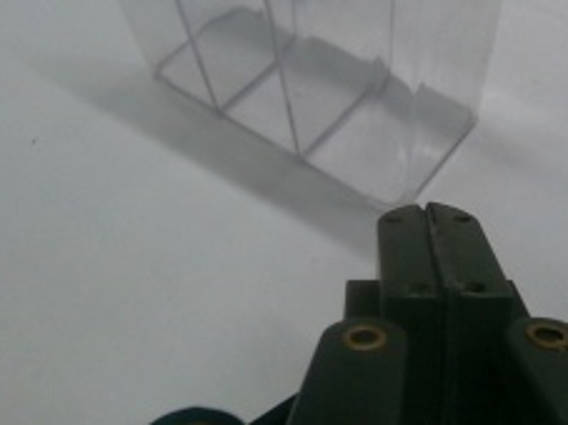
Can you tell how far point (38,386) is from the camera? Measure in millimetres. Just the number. 171
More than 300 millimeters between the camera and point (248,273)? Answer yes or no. no
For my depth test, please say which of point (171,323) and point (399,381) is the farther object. point (171,323)
